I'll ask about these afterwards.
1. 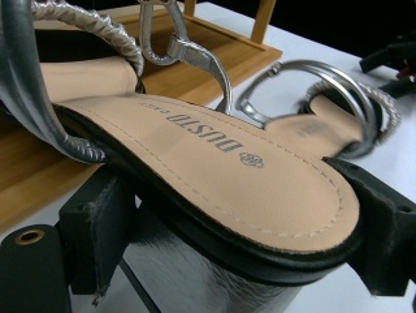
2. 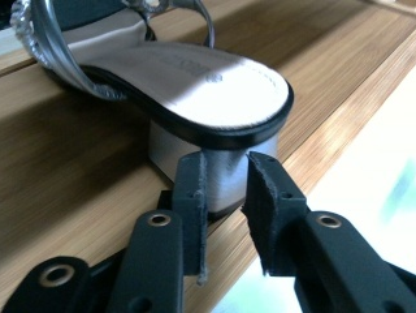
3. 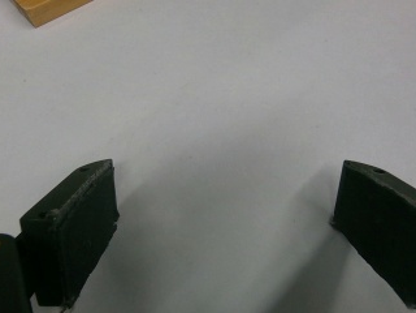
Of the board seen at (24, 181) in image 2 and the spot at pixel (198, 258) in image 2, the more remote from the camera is the board seen at (24, 181) in image 2.
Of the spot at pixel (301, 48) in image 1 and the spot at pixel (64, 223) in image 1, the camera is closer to the spot at pixel (64, 223) in image 1.
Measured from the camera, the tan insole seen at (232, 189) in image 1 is 0.071 m away.
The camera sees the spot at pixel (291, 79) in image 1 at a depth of 0.397 m.
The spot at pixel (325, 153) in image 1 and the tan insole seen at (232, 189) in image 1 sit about 0.143 m from each other.
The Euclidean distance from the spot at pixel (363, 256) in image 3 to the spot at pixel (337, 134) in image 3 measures 0.062 m.
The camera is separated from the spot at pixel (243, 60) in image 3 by 0.146 m.
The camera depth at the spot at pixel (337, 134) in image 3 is 0.127 m.
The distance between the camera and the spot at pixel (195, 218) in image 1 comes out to 0.062 m.
